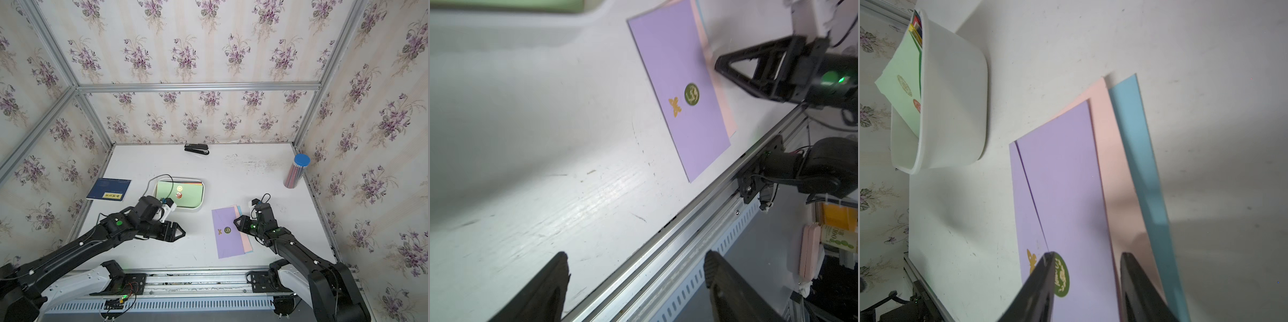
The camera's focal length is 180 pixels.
Could you check which is nearer to the camera, pixel (1022, 143) or the pink envelope at pixel (1105, 139)?
Answer: The pink envelope at pixel (1105, 139)
pixel (1219, 96) further from lens than the light blue envelope at pixel (1134, 139)
Answer: No
checking depth order, pixel (1001, 72) or pixel (1217, 117) nearer the camera?
Answer: Pixel (1217, 117)
Pixel (1137, 74) closer than pixel (1211, 145)?
Answer: No
the depth at pixel (1041, 56)?
Answer: 0.164 metres
The pink envelope at pixel (1105, 139) and the light blue envelope at pixel (1134, 139): distance?
Answer: 0.019 metres
